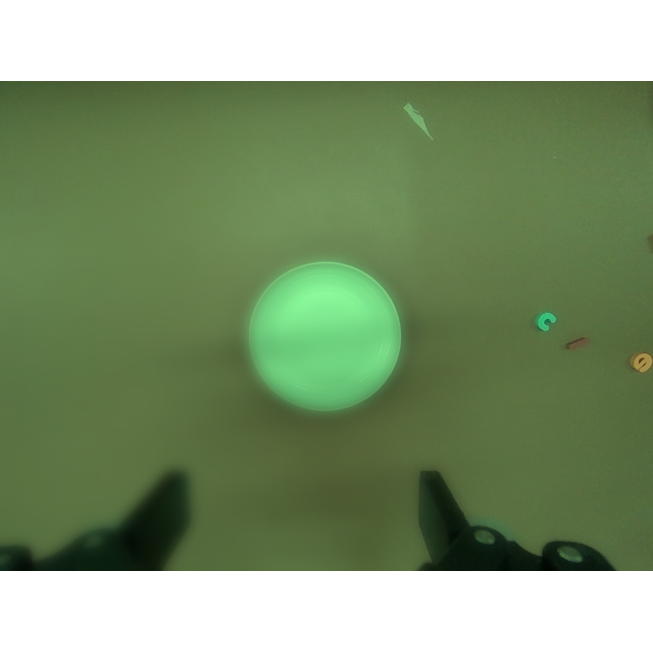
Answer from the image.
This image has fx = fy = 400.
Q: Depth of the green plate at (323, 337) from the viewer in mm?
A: The green plate at (323, 337) sits about 539 millimeters away.
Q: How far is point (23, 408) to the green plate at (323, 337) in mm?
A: About 438 millimeters.
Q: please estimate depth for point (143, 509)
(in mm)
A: 121 millimeters from the camera.
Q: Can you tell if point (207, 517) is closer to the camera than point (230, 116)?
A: No.
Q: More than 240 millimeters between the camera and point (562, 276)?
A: Yes.
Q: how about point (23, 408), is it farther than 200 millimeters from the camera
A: Yes.
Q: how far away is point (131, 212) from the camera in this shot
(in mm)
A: Close to 512 millimeters.
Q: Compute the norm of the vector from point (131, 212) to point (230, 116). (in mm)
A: I get 177 millimeters.
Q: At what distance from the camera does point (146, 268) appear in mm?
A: Looks like 524 millimeters.
